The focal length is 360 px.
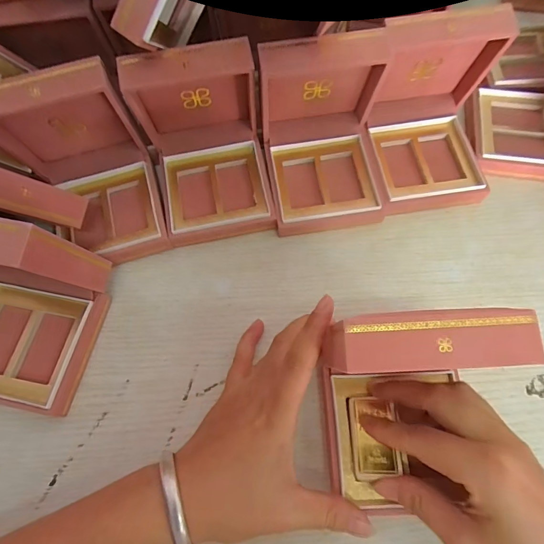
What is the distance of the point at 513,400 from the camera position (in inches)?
9.90

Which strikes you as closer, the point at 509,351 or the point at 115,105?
the point at 509,351

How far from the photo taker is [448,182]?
1.019 feet

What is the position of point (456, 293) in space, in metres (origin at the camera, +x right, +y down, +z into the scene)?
(0.143, 0.017, 0.282)

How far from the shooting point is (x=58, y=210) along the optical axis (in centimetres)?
26.3

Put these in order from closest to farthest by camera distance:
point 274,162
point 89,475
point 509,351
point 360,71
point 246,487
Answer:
1. point 509,351
2. point 246,487
3. point 89,475
4. point 360,71
5. point 274,162

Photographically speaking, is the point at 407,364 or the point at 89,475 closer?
the point at 407,364

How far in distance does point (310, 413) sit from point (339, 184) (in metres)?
0.185

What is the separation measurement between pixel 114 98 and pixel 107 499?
0.812 feet

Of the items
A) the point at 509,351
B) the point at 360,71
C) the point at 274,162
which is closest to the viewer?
the point at 509,351

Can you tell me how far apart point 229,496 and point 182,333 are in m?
0.123

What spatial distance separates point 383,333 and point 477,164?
0.733ft

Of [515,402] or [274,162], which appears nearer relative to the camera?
[515,402]

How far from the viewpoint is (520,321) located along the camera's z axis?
0.167 m

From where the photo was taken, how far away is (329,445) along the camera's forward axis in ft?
0.761

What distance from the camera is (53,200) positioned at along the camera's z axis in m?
0.259

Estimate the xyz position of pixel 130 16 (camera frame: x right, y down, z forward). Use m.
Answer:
(-0.083, -0.150, 0.214)

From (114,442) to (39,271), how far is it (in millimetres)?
129

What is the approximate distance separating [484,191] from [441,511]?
9.46 inches

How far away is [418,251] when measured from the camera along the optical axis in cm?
30.1

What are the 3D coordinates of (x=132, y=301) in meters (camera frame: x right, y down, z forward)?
(-0.111, 0.023, 0.292)

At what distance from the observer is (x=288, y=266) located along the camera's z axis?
30.1 centimetres

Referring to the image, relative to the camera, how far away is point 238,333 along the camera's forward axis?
275mm
